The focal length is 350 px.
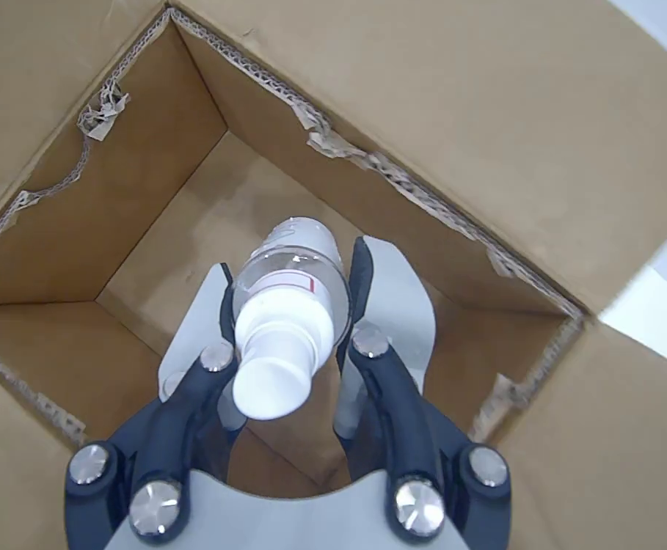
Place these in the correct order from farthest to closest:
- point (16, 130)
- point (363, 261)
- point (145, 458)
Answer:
point (16, 130), point (363, 261), point (145, 458)

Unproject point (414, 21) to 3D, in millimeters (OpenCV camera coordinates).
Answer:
(44, -135, 178)

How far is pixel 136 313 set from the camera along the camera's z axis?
13.23 inches

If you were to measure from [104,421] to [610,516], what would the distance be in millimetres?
274

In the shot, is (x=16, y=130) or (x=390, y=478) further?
(x=16, y=130)

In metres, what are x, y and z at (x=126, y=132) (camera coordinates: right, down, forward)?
(-0.145, -0.098, 0.227)

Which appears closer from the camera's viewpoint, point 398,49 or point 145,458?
point 145,458

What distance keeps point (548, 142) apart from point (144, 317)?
0.352m

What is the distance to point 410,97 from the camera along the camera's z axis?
187 millimetres

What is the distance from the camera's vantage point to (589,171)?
0.187 m

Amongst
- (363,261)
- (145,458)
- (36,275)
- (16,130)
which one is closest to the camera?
(145,458)

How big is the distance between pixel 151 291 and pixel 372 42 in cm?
29.2

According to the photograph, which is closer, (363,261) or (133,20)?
(363,261)

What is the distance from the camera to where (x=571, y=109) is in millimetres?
181

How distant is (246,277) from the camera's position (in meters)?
0.103

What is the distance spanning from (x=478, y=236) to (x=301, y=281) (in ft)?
0.445

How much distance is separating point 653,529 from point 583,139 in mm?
185

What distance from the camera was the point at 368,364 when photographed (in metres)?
0.088

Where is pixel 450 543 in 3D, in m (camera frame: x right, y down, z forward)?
(0.019, 0.043, 0.060)

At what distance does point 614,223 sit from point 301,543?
215 millimetres

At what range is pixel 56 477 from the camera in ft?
0.598

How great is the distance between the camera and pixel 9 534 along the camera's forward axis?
17.7cm

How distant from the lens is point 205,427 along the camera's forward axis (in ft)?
0.261
